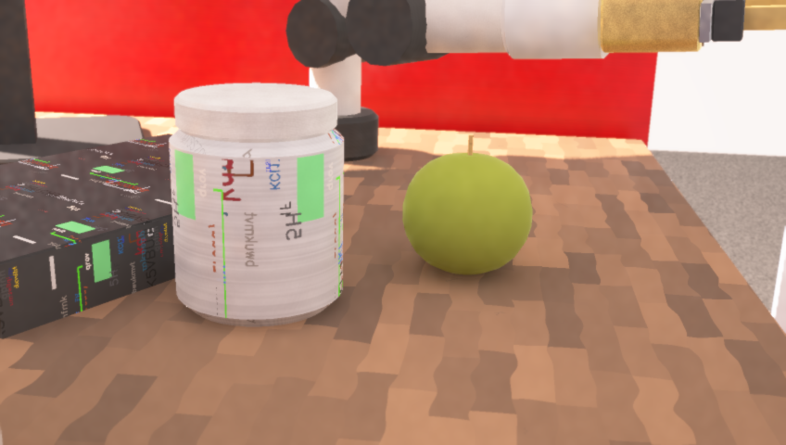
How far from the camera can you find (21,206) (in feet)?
1.47

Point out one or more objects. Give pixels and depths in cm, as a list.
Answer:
- jar [257, 202]: 37.4 cm

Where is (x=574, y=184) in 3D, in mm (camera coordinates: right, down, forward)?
(133, -27, 654)

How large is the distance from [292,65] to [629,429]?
2.044 ft

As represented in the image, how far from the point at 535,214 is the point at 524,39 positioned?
113 millimetres

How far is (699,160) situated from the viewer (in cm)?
457.5

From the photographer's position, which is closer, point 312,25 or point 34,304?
point 34,304

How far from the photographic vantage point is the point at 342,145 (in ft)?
1.32

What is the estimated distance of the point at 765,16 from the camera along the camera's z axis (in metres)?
0.48

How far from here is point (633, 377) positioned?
35.8 cm

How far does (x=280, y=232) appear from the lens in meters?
0.38

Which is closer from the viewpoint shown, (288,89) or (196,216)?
(196,216)

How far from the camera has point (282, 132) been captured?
14.62 inches

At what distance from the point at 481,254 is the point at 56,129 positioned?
0.46 metres

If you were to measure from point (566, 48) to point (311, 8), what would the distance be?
22.9cm

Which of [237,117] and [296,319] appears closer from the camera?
[237,117]

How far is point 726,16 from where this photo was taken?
47.3 cm

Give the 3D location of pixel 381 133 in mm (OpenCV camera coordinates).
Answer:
(-11, -82, 822)
